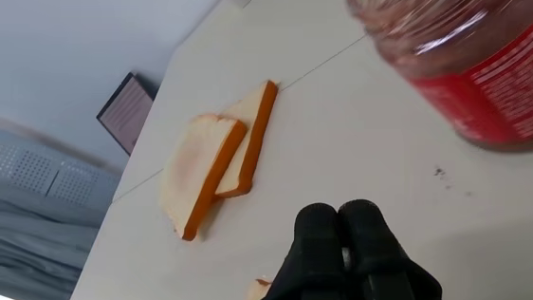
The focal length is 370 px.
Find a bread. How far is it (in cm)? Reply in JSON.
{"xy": [199, 162], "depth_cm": 34.1}
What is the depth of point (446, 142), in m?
0.170
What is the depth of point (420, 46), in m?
0.112
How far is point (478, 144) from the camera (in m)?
0.151
